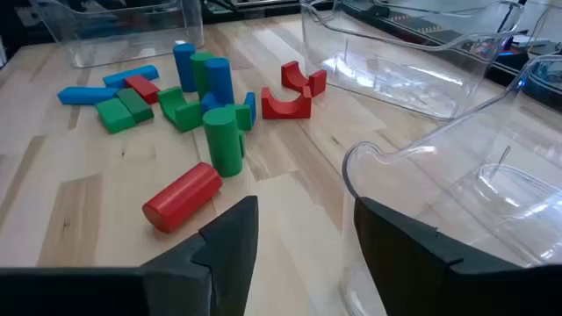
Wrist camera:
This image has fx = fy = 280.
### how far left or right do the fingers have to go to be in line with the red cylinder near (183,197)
Centering the tool tip on the red cylinder near (183,197) calls for a sideways translation of 0.096 m to the left.

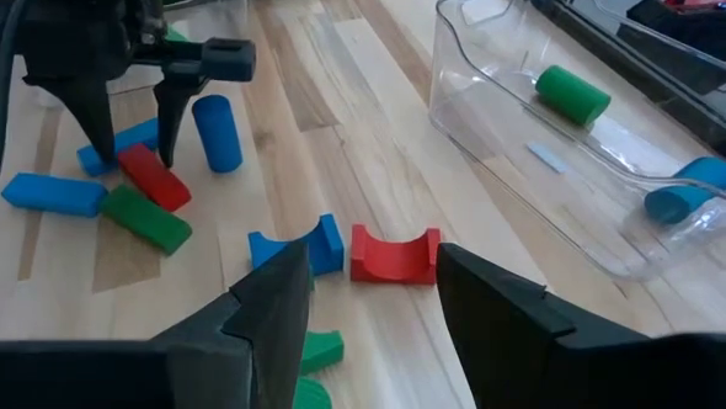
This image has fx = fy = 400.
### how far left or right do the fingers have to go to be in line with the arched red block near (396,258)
Centering the tool tip on the arched red block near (396,258) calls for a sideways translation of 0.027 m to the right.

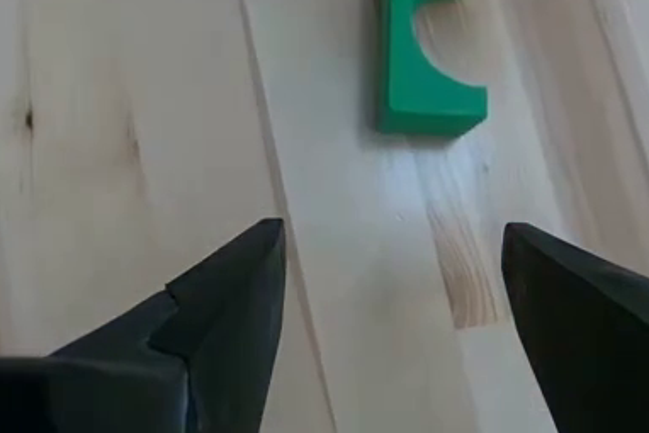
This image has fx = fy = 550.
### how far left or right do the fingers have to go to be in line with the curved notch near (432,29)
Centering the tool tip on the curved notch near (432,29) calls for a sideways translation of 0.018 m to the right.

